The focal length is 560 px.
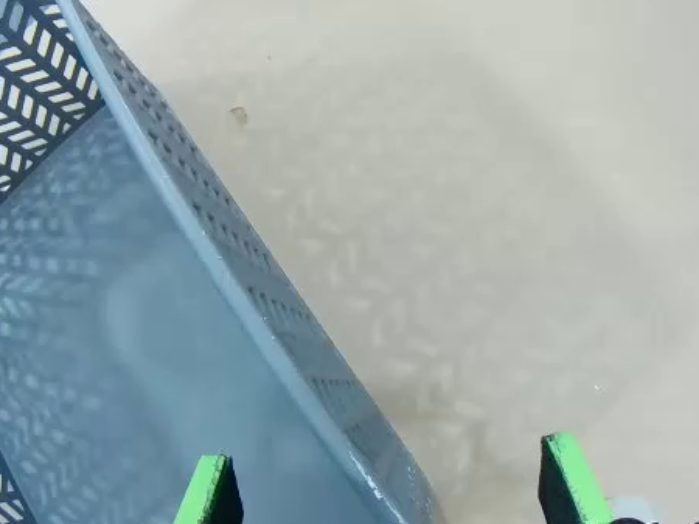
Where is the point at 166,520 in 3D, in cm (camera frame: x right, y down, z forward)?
(-9.2, 12.8, 25.0)

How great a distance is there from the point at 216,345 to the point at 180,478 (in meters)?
0.069

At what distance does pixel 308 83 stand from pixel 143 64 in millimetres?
108

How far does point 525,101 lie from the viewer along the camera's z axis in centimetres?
26.0

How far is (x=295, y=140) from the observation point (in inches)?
10.98

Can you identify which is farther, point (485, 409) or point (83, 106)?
point (83, 106)

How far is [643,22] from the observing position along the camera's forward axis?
25.6 centimetres

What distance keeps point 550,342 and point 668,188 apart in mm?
96

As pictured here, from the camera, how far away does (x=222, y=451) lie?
0.252 m

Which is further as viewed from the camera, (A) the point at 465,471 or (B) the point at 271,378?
(B) the point at 271,378

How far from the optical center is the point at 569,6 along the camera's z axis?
0.265 meters

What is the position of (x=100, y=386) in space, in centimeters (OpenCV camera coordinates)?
(-13.1, 6.4, 27.0)

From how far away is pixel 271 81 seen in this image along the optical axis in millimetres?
289

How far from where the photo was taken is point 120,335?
27.3cm

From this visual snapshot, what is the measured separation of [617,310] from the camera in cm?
23.4

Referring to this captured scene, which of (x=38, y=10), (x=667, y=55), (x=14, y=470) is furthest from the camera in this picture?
(x=14, y=470)

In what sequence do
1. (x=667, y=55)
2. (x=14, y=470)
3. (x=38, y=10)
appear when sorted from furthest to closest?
1. (x=14, y=470)
2. (x=667, y=55)
3. (x=38, y=10)

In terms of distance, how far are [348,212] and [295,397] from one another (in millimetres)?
150

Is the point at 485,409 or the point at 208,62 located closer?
the point at 485,409

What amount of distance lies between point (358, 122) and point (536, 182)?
92 mm

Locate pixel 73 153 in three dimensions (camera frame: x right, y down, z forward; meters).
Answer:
(-0.162, -0.064, 0.299)

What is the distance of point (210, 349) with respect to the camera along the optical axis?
0.863ft

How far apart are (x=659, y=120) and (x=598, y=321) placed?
107 mm
